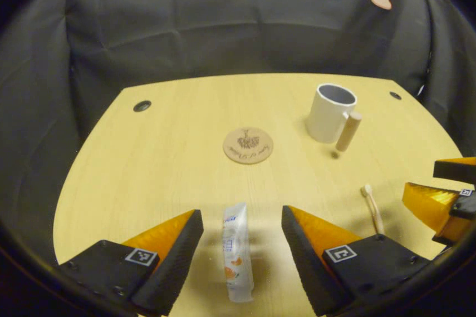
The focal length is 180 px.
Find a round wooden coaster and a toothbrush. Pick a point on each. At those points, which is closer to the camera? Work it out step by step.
Round wooden coaster: at (248, 145), depth: about 33.3 cm
Toothbrush: at (372, 207), depth: about 21.7 cm
Compare the depths: 21.7 < 33.3
Closer to the camera: toothbrush
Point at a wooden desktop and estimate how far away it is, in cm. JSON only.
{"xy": [168, 171], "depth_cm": 29.6}
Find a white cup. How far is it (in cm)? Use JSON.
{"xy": [330, 113], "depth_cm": 28.8}
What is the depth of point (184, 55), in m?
0.70
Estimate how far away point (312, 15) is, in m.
0.53
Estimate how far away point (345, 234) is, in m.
0.08
